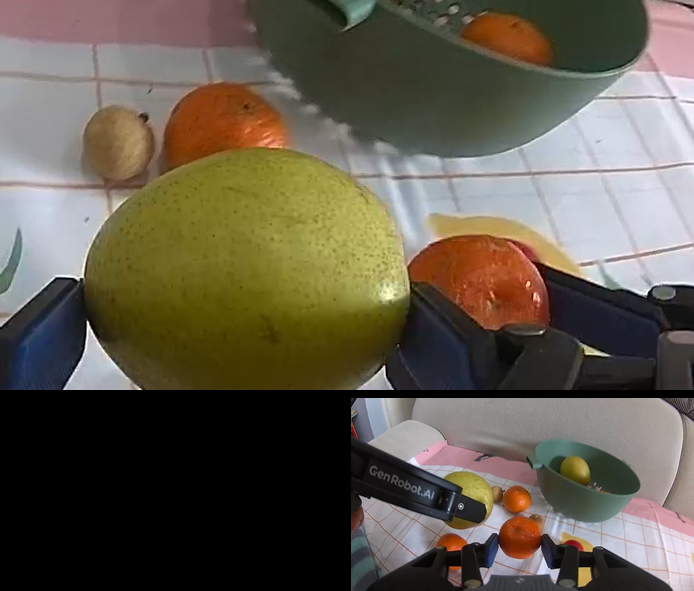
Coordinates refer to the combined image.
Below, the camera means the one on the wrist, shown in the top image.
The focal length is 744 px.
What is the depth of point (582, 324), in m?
0.183
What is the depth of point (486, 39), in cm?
32.7
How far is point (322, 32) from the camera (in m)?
0.261
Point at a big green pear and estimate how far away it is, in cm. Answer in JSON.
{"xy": [245, 285], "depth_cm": 11.7}
